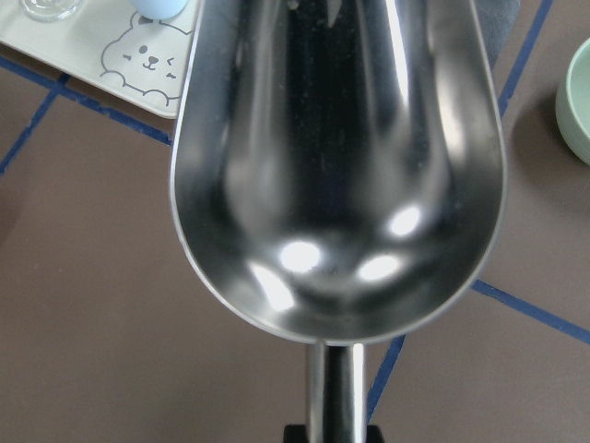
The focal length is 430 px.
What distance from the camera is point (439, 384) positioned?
34.0cm

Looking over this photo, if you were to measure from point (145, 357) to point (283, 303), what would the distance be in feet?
0.813

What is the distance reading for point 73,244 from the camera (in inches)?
14.91

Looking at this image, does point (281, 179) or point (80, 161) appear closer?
point (281, 179)

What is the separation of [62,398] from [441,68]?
1.219 feet

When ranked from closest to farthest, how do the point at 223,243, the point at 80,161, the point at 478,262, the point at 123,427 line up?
1. the point at 478,262
2. the point at 223,243
3. the point at 123,427
4. the point at 80,161

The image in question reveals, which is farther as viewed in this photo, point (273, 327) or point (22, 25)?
point (22, 25)

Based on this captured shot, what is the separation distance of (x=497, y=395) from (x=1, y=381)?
1.329 feet

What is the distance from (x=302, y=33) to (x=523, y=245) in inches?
11.00

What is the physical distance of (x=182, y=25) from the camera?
0.426 metres

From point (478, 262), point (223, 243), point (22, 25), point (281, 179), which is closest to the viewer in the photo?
point (478, 262)

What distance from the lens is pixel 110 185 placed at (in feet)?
1.280

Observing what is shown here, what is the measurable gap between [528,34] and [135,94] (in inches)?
15.07

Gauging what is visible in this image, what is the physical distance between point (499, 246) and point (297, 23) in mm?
270

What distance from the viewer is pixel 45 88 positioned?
416 mm

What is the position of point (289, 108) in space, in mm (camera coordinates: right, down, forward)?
(-3, -50, 191)

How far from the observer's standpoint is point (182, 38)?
0.423 m

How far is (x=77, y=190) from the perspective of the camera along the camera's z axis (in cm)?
39.0

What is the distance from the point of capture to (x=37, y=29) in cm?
43.1

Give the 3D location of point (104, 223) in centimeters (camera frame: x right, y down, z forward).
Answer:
(-17.2, 0.3, 38.2)

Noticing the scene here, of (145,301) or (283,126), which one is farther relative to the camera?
(145,301)

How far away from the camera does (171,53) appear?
418mm

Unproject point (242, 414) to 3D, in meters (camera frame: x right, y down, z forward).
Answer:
(-0.043, 0.156, 0.341)
